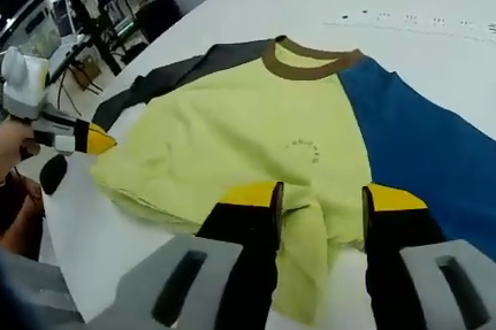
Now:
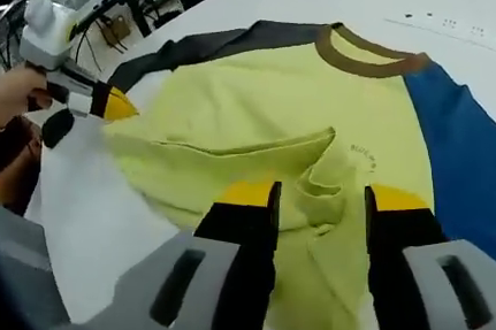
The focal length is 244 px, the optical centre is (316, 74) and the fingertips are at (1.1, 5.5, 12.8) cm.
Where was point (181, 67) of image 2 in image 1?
[153, 98]
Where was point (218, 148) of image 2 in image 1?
[194, 165]
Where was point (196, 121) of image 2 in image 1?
[172, 143]
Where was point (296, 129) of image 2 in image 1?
[255, 136]
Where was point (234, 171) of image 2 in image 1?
[212, 183]
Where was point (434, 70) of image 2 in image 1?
[366, 63]
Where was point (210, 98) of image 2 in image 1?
[181, 121]
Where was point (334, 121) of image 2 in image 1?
[284, 124]
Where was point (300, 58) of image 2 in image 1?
[251, 73]
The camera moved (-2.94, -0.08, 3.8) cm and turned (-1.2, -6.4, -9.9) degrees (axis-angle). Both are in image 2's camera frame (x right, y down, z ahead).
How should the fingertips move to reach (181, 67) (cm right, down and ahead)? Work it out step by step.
Match in image 1: (153, 98)
Lens distortion: too large to triangulate
Estimated depth: about 29.3 cm
Right of the camera: about -18.3 cm
Down from the camera: about -1.0 cm
Offset = (right, down, depth) - fingertips = (-18.3, -1.0, 29.3) - (1.1, 5.5, 12.8) = (-19.4, -6.5, 16.5) cm
Between the fingers? no
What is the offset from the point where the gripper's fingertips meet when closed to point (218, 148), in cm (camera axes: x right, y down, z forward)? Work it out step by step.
Match in image 1: (194, 165)
Lens distortion: too large to triangulate
Estimated depth: about 18.0 cm
Right of the camera: about -8.0 cm
Down from the camera: about 6.1 cm
Offset = (right, down, depth) - fingertips = (-8.0, 6.1, 18.0) - (1.1, 5.5, 12.8) = (-9.1, 0.6, 5.2) cm
Between the fingers? no
